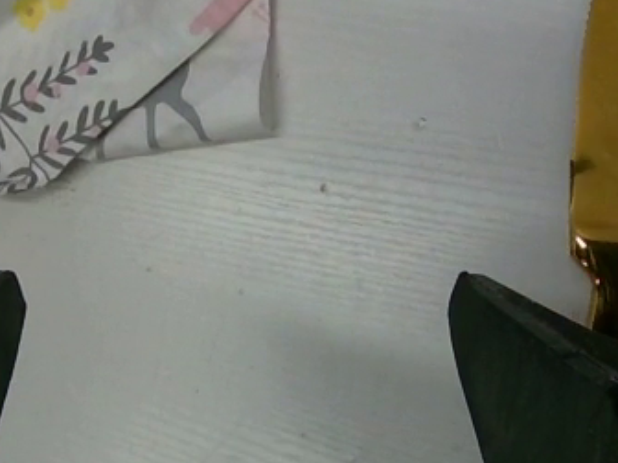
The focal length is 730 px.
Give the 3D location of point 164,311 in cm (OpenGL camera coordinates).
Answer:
(-5.2, -2.9, -26.1)

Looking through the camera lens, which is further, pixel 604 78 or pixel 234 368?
pixel 234 368

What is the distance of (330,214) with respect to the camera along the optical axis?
24.9 centimetres

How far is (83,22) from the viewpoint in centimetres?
27.1

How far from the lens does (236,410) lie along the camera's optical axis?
0.831 feet

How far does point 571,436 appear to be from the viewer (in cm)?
10.0

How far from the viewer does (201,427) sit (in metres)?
0.256

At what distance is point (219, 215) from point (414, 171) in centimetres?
6.9

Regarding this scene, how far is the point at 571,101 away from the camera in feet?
0.765

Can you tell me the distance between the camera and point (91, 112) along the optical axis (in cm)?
27.1

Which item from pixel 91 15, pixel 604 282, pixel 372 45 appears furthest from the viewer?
pixel 91 15

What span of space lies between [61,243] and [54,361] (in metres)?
0.045

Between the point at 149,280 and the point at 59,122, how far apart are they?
7.3cm

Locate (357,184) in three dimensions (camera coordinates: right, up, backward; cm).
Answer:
(1.6, 1.6, -24.7)

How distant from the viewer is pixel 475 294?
0.445ft

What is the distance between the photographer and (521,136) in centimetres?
23.6

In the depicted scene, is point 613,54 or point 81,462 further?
point 81,462

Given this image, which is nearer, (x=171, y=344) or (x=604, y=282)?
(x=604, y=282)

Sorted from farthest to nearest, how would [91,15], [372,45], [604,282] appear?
[91,15]
[372,45]
[604,282]

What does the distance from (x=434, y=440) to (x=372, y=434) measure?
0.064 ft

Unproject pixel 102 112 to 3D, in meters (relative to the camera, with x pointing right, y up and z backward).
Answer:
(-0.079, 0.045, -0.270)

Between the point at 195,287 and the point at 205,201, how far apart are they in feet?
0.102

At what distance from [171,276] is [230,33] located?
0.091m
